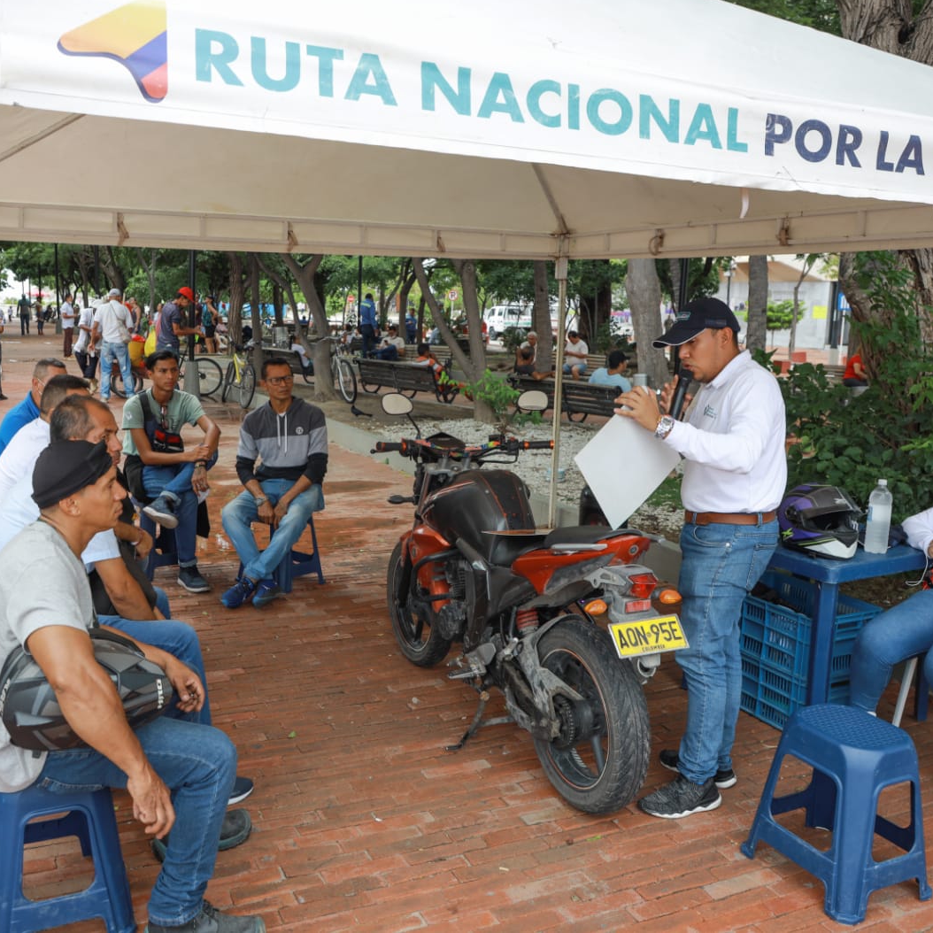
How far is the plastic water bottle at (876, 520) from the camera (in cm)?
420.3
